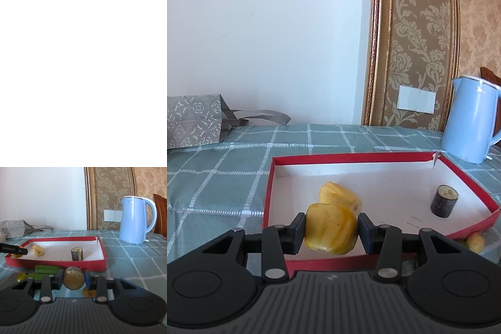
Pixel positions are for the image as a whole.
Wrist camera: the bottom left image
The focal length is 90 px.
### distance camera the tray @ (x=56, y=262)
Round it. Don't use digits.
nine inches

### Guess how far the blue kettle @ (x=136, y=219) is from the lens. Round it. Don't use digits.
sixteen inches

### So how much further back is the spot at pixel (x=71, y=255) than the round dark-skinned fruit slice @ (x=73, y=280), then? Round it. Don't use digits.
eight inches

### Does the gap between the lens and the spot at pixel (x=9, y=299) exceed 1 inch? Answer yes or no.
yes

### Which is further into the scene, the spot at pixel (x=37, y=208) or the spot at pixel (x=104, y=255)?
the spot at pixel (x=37, y=208)

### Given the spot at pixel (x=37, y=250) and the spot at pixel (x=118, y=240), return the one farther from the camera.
the spot at pixel (x=118, y=240)

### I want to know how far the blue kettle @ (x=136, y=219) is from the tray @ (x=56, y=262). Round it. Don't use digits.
sixteen inches

